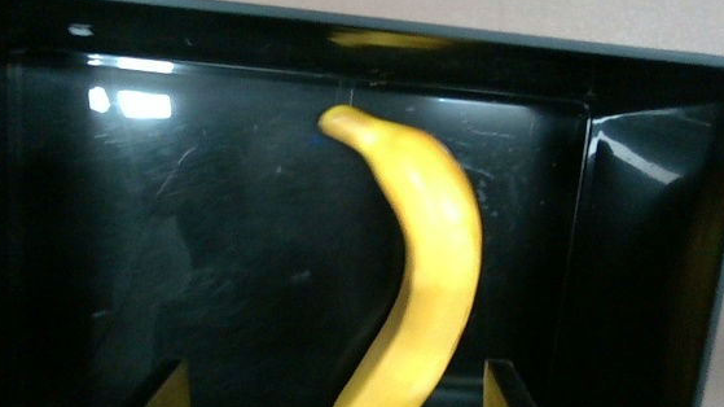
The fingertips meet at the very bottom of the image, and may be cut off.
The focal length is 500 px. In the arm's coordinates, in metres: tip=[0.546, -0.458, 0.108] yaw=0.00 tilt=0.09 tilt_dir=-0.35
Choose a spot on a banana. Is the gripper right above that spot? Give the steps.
Banana: at (422, 271)
Going straight down, the gripper lands at: (333, 290)
Error right in the image ≈ 0.042 m
Error up in the image ≈ 0.019 m
Image right, in the arm's axes = (cos(yaw), sin(yaw)) = (cos(0.00), sin(0.00)) = (1.000, 0.000)
Image up, in the arm's axes = (-sin(yaw), cos(yaw)) = (0.000, 1.000)
Move = error right · image right + error up · image up = 0.042 · (1.000, 0.000) + 0.019 · (0.000, 1.000) = (0.042, 0.019) m
New position = tip + move = (0.546, -0.458) + (0.042, 0.019) = (0.588, -0.439) m
Distance to move = √(0.042² + 0.019²) = 0.046 m
Lined up (within 0.02 m)? 0.046 ≥ 0.02, so no
